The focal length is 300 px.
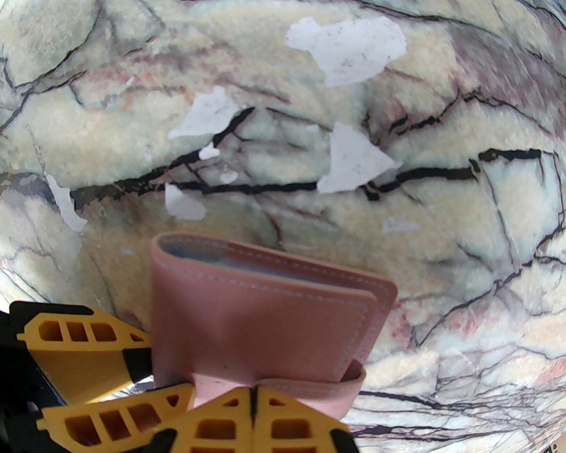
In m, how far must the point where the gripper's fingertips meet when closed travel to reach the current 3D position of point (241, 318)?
0.022

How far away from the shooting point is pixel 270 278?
0.282 feet

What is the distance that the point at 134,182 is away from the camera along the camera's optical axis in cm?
10.3

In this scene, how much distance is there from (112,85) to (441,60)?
0.385 ft

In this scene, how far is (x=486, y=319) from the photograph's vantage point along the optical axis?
0.314 feet

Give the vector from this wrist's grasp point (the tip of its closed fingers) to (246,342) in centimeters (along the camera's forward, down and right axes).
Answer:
(0.3, -1.2, -0.5)

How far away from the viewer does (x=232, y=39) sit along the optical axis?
81mm

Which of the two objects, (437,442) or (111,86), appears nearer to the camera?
(111,86)

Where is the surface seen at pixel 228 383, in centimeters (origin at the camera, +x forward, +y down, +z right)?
(10.3, 5.9, -1.1)

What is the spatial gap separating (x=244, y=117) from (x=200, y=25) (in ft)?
0.124

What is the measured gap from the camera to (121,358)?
0.347ft

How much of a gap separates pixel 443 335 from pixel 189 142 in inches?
4.99

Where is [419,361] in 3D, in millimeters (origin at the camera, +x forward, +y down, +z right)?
(108, 59, 73)

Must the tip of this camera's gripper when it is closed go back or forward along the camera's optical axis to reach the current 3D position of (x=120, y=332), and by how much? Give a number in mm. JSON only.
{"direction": "forward", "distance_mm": 22}

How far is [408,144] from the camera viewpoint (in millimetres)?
83

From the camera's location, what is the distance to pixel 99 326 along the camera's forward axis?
110 millimetres

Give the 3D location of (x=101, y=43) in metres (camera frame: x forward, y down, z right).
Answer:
(0.087, -0.074, -0.062)

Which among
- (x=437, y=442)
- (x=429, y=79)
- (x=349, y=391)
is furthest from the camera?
(x=437, y=442)

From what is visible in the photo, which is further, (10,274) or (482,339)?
(10,274)

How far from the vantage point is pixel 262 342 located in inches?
3.64

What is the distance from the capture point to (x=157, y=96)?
0.299 ft

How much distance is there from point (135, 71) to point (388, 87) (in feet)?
0.284

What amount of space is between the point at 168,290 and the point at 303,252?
0.152 ft

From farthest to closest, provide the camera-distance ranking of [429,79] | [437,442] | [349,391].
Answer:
[437,442] → [349,391] → [429,79]

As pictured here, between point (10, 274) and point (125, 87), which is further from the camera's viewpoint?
point (10, 274)

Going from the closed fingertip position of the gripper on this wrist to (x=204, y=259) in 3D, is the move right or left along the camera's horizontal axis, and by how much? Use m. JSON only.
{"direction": "left", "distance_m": 0.020}
